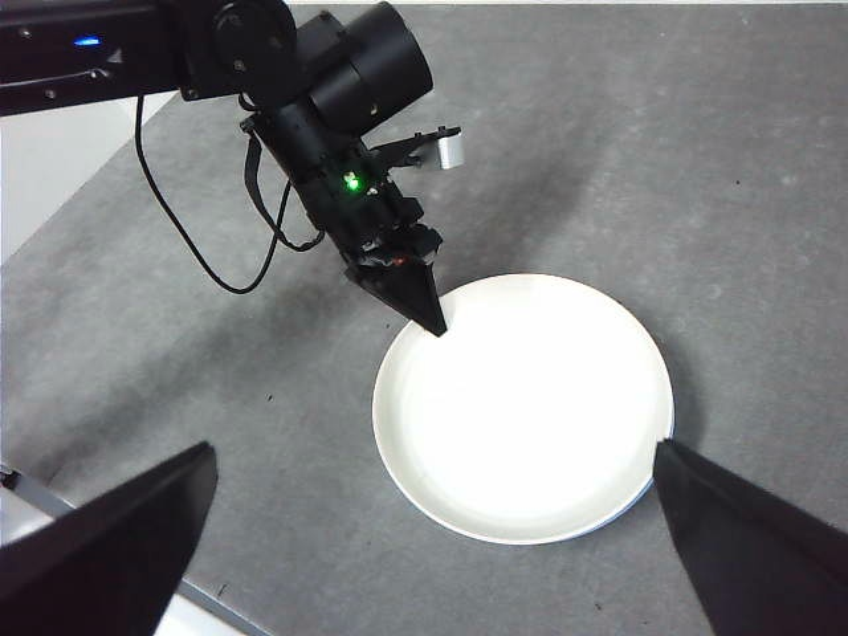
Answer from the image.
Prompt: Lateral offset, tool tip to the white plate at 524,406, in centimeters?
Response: 6.8 centimeters to the right.

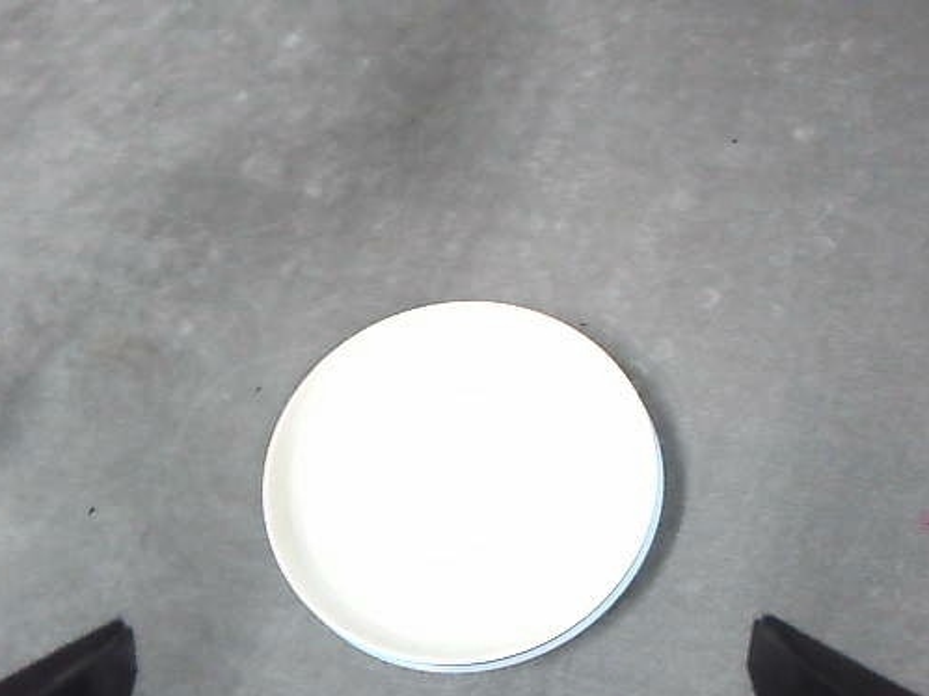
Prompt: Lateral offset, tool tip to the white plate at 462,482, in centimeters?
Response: 1.1 centimeters to the right.

